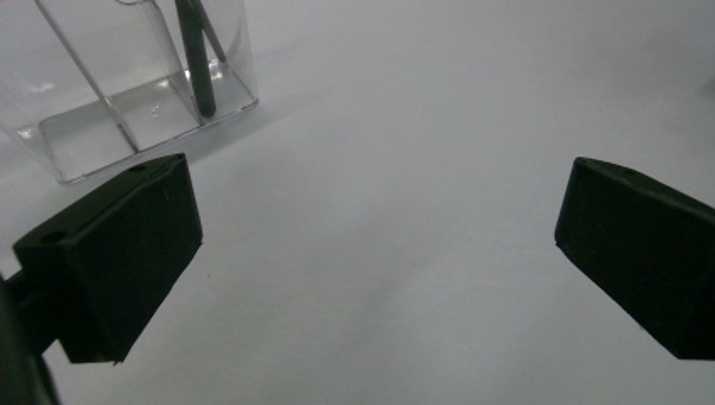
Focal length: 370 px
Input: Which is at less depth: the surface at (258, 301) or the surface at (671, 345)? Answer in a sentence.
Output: Between the surface at (258, 301) and the surface at (671, 345), the one closer to the camera is the surface at (671, 345).
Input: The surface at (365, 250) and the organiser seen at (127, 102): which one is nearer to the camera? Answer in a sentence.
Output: Depth-wise, of the surface at (365, 250) and the organiser seen at (127, 102), the nearer is the surface at (365, 250).
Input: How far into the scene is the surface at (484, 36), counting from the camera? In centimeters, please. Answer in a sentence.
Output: Along the camera's viewing axis, the surface at (484, 36) is 31.7 cm out.
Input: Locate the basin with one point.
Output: I don't see any basin in this image.
